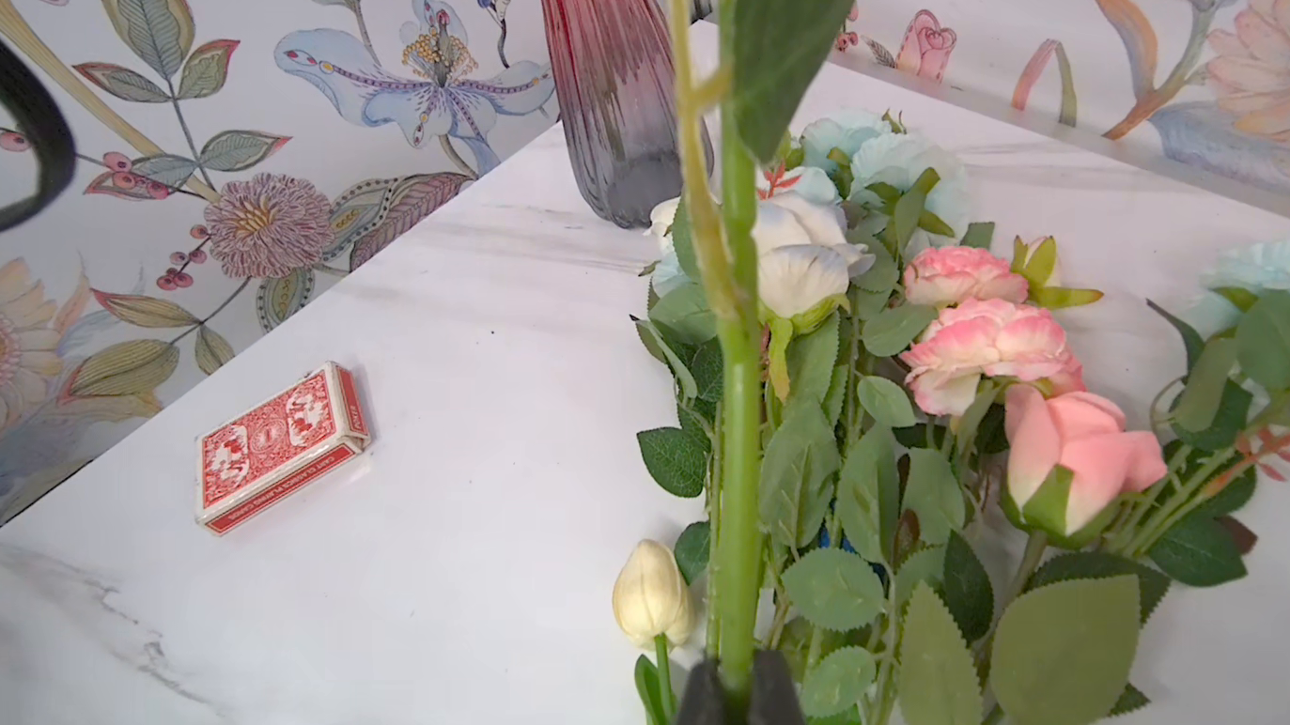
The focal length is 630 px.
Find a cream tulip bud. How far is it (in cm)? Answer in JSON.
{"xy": [655, 604], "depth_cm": 27.4}
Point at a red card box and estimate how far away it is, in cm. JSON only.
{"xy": [303, 432], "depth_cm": 38.6}
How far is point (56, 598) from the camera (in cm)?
37.0
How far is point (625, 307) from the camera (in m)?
0.42
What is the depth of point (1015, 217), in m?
0.40
